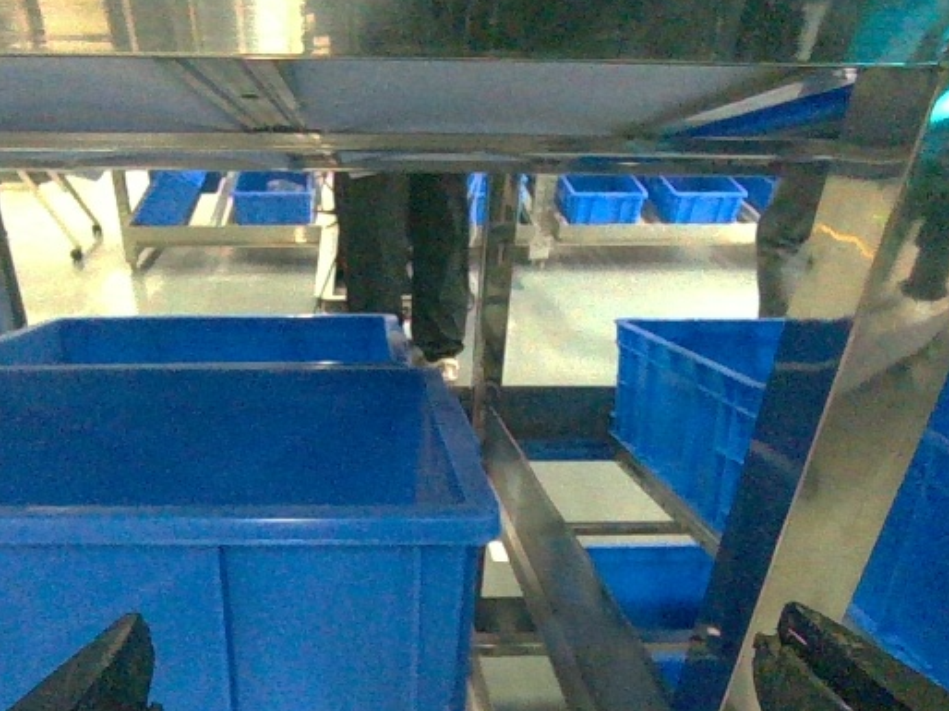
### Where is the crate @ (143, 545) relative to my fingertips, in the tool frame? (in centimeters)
The gripper should go 13.1 cm to the left, 15.0 cm down and 21.2 cm forward.

